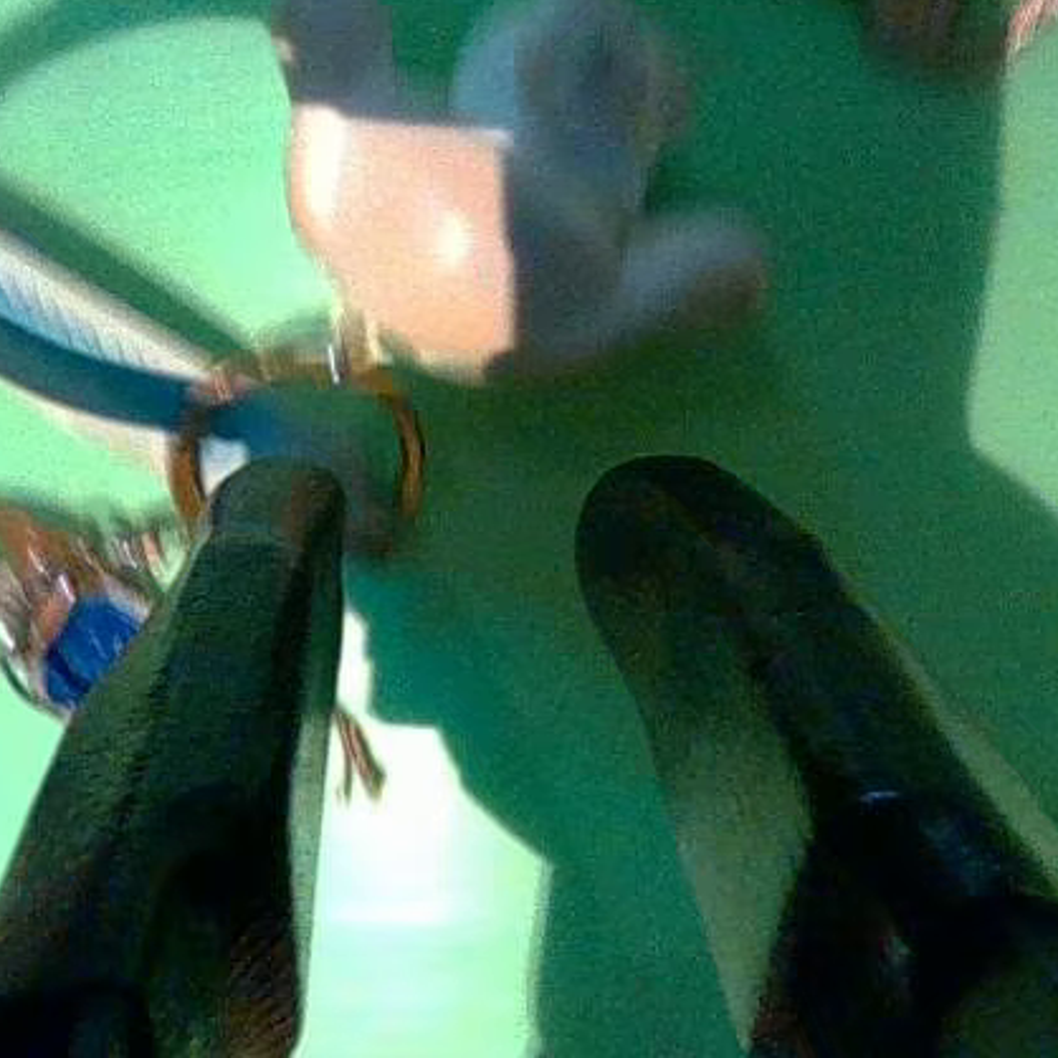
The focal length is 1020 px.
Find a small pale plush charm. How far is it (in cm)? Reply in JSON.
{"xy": [484, 234], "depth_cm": 9.1}
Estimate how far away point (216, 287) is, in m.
0.114
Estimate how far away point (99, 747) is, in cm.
6.3
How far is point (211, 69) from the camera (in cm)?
11.2
